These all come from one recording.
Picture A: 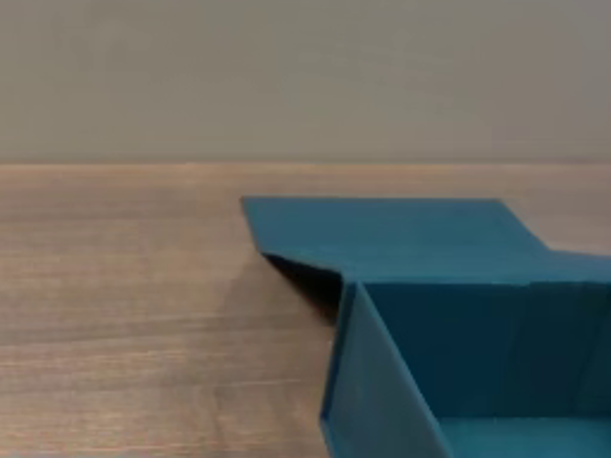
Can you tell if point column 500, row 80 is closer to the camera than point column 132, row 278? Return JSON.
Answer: {"estimate": false}
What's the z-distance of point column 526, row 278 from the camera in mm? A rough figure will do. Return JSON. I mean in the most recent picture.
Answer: {"estimate_mm": 365}
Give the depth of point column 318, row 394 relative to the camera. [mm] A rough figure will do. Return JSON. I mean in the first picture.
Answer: {"estimate_mm": 388}
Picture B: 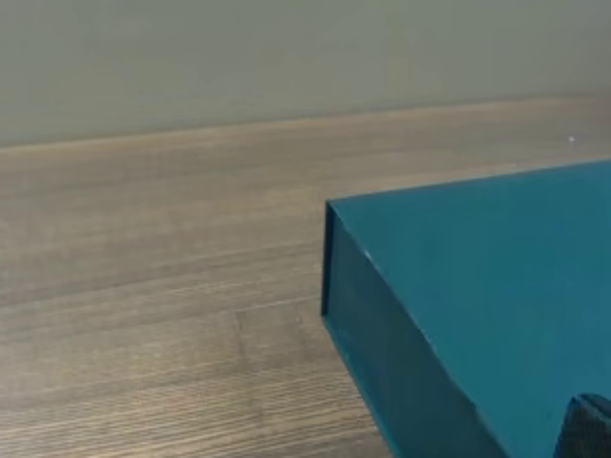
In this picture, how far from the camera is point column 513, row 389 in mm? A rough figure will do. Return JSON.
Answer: {"estimate_mm": 233}
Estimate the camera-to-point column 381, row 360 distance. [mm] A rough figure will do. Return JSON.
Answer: {"estimate_mm": 303}
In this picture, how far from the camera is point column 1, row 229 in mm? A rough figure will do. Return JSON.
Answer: {"estimate_mm": 455}
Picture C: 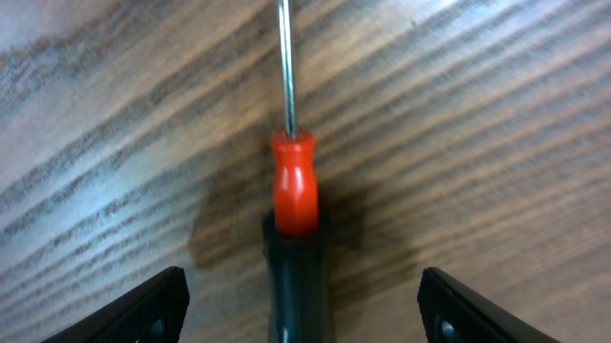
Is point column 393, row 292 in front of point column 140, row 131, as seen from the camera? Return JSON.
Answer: {"estimate": false}
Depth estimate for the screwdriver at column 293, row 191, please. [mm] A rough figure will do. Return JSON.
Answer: {"estimate_mm": 71}
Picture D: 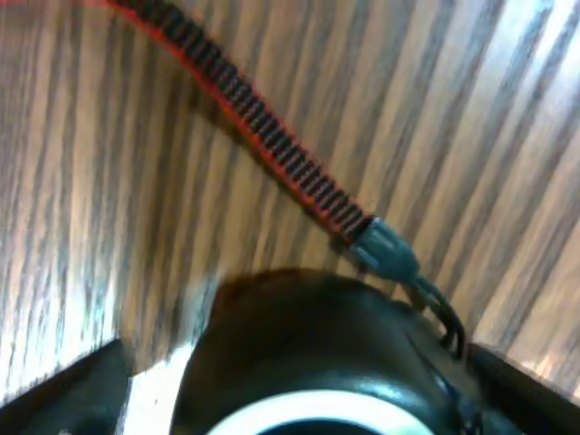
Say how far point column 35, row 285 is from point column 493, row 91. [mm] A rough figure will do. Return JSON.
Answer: {"estimate_mm": 109}
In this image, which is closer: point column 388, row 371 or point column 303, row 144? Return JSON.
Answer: {"estimate": "point column 388, row 371"}
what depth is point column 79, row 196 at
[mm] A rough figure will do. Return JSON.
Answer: {"estimate_mm": 85}
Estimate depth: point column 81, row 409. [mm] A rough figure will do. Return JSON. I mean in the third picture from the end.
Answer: {"estimate_mm": 319}
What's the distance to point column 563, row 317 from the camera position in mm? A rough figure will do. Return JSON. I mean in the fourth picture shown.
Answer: {"estimate_mm": 91}
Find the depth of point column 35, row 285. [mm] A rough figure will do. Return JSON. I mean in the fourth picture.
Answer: {"estimate_mm": 92}
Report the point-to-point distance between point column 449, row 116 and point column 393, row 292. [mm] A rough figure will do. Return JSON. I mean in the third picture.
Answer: {"estimate_mm": 66}
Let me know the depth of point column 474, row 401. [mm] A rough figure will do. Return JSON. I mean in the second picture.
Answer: {"estimate_mm": 228}
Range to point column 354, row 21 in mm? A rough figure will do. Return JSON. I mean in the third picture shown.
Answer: {"estimate_mm": 67}
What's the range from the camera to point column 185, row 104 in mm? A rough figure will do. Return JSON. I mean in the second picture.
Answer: {"estimate_mm": 607}
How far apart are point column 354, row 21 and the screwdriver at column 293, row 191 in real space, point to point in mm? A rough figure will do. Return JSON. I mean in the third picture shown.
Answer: {"estimate_mm": 40}
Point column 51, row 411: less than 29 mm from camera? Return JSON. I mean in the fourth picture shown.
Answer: {"estimate": false}
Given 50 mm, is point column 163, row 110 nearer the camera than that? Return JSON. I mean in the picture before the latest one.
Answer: {"estimate": false}
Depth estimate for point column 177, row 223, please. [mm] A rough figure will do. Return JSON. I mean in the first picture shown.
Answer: {"estimate_mm": 525}
